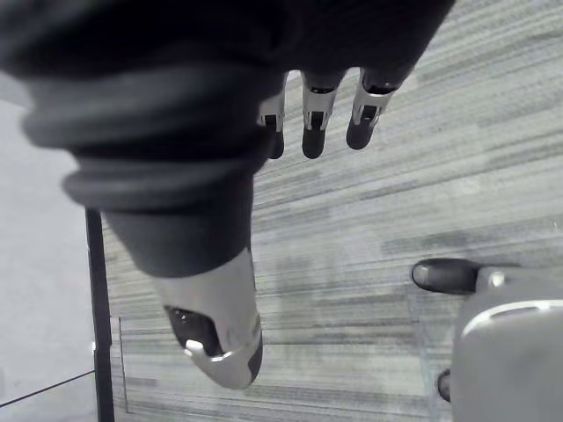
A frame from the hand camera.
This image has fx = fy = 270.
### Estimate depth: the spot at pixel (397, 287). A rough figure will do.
58 cm

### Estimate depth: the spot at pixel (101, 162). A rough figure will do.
4 cm

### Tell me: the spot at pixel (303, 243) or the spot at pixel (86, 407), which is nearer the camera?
the spot at pixel (303, 243)

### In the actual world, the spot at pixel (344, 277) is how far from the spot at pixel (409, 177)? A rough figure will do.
27 cm

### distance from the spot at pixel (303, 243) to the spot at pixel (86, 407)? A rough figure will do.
89 cm

